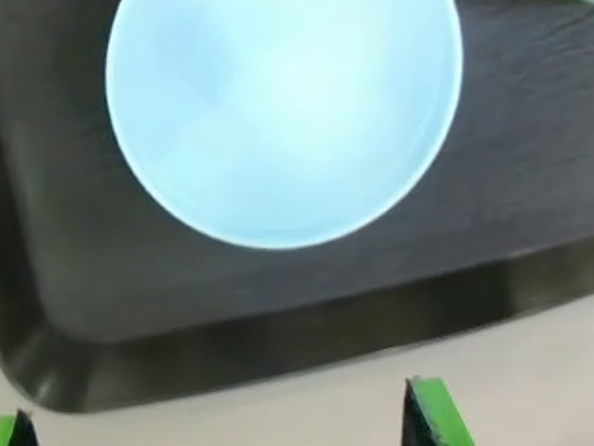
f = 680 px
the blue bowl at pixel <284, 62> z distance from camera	9.1 inches.
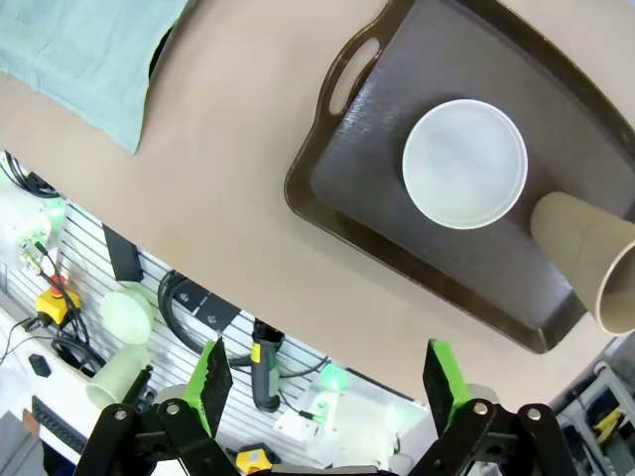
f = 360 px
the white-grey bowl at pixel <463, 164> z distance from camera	12.7 inches.
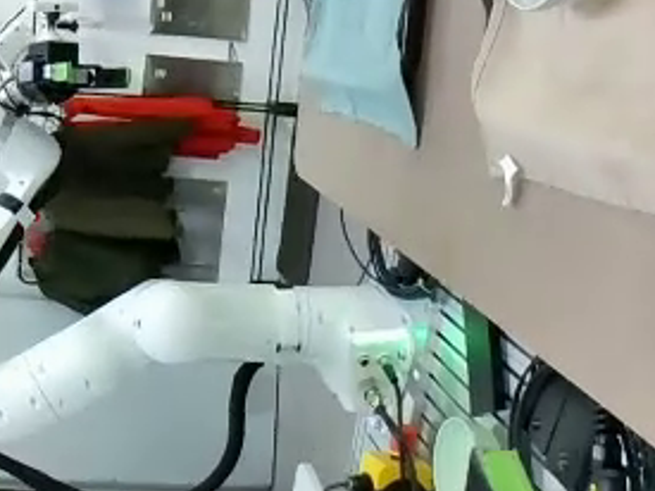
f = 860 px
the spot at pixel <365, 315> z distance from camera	46.4 inches.
